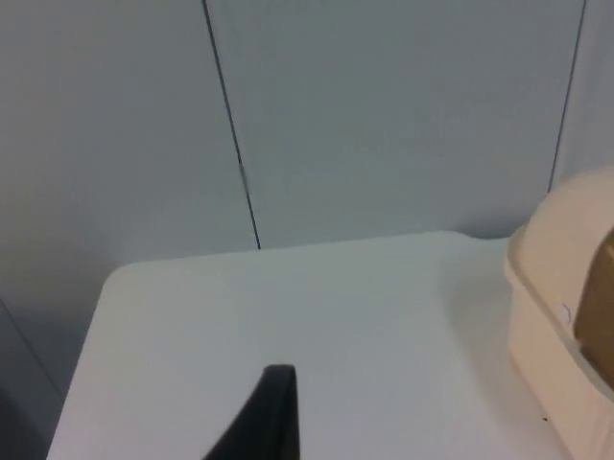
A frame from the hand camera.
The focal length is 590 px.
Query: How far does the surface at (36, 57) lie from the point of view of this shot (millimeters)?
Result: ~633 millimeters
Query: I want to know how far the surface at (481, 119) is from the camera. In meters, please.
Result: ~0.712 meters
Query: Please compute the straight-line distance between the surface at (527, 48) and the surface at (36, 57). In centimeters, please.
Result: ~53.1 centimeters
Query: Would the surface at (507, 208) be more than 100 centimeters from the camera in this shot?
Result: no
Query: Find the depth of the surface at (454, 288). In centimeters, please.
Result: ~74.1 centimeters
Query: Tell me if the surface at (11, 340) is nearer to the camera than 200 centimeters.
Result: yes
